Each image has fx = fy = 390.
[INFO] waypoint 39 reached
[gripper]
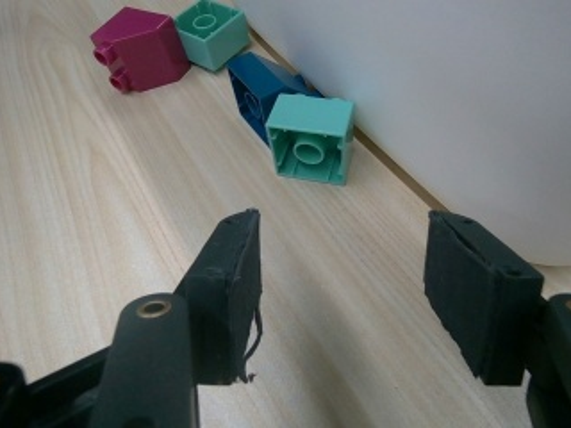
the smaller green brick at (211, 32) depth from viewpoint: 20.5 centimetres
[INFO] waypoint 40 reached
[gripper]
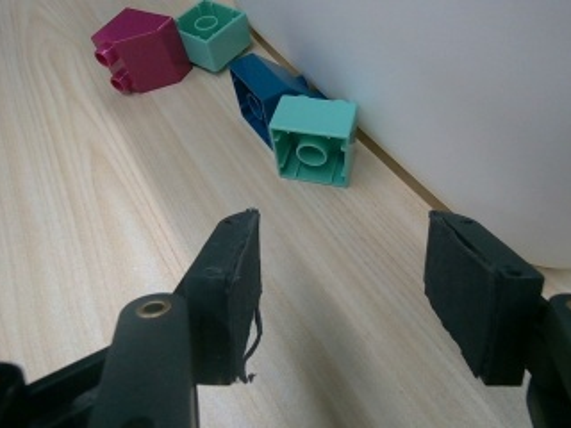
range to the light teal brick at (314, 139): 15.4 centimetres
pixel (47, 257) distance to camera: 16.8 centimetres
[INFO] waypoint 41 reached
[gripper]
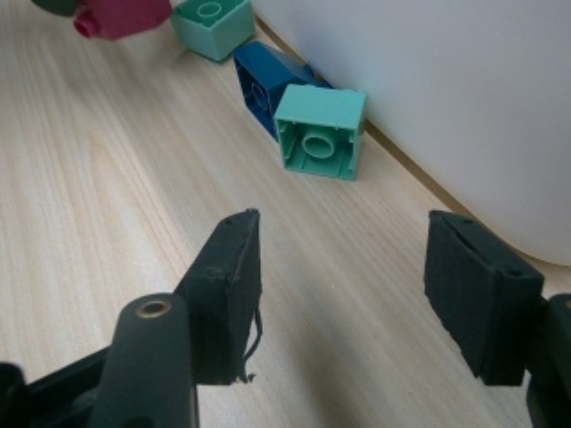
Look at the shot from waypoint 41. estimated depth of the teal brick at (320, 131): 14.8 centimetres
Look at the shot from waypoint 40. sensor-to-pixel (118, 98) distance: 22.0 centimetres
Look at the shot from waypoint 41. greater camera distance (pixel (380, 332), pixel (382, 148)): Pixel (382, 148)
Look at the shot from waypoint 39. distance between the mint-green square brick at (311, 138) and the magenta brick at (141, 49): 11.1 centimetres
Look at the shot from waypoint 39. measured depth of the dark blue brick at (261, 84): 16.5 centimetres
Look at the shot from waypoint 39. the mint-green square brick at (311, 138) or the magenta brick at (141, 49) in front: The mint-green square brick
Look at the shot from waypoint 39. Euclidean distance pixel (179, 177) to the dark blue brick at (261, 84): 5.7 centimetres
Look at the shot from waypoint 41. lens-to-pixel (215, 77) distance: 21.0 centimetres
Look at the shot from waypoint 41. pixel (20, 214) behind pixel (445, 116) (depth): 5.4 centimetres
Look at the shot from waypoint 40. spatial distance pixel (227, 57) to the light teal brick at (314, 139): 9.7 centimetres
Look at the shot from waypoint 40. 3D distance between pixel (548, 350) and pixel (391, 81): 9.9 centimetres
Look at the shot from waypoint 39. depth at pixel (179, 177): 18.4 centimetres
